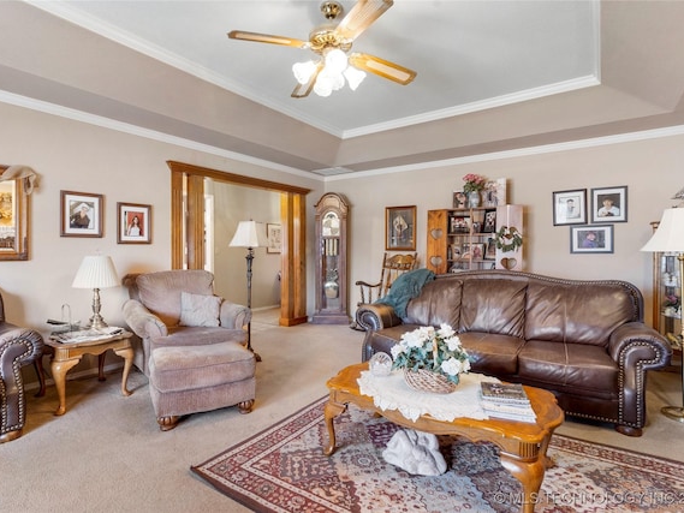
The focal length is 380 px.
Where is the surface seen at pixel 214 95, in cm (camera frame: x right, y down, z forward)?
(-129, -163, 381)

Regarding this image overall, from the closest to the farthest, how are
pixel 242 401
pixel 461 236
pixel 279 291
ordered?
pixel 242 401 < pixel 461 236 < pixel 279 291

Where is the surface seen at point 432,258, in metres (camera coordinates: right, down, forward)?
(1.25, 0.03, 5.37)

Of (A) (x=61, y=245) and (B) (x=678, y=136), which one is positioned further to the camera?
(B) (x=678, y=136)

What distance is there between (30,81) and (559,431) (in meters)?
4.62

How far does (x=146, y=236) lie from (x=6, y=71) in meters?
1.81

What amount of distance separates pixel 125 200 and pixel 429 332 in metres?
3.41

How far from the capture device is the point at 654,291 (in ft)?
13.0

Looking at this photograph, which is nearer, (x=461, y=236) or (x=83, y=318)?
(x=83, y=318)

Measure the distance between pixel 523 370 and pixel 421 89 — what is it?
2.85 meters

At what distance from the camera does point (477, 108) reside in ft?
14.5

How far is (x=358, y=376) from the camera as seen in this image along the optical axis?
7.75 ft

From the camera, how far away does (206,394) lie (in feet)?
8.72

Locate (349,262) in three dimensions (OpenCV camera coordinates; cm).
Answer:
(12, 10, 650)

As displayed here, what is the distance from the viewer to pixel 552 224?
487 cm

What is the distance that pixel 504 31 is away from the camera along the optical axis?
2.97m

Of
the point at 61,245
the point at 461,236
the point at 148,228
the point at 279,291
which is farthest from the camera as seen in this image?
the point at 279,291

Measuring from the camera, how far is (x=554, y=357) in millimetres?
2828

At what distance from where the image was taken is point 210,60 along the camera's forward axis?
11.0 feet

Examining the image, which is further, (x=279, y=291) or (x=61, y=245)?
(x=279, y=291)

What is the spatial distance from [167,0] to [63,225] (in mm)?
2187

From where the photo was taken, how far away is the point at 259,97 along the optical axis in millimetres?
4147

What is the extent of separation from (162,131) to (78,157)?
35.6 inches
